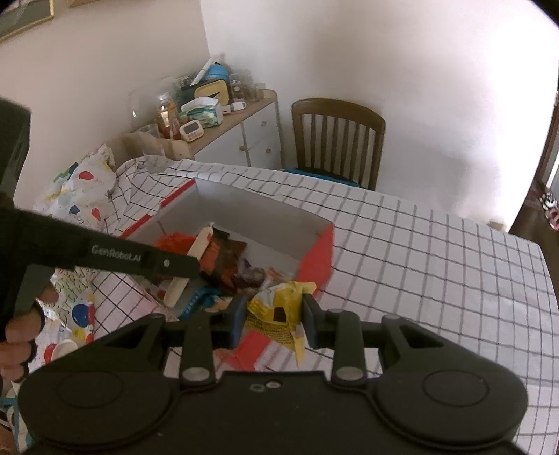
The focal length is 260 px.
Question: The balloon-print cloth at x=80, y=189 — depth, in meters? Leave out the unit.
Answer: 0.525

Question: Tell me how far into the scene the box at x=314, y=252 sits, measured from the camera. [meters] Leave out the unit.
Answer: 0.303

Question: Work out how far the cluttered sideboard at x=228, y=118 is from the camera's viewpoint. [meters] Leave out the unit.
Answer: 0.896

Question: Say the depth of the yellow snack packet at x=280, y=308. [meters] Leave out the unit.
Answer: 0.131

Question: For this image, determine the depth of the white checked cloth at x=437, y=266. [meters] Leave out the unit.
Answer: 0.374

